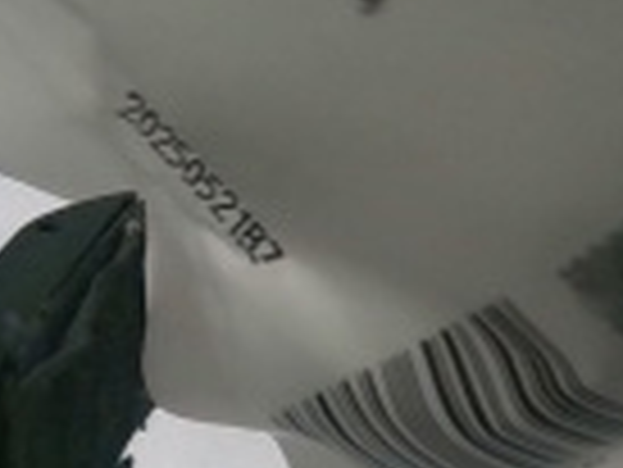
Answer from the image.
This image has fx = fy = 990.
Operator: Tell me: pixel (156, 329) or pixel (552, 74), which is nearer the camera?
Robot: pixel (552, 74)
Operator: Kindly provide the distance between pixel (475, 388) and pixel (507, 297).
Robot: 9 mm
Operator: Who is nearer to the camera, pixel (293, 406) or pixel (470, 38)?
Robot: pixel (470, 38)
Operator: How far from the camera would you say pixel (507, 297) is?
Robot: 70 mm
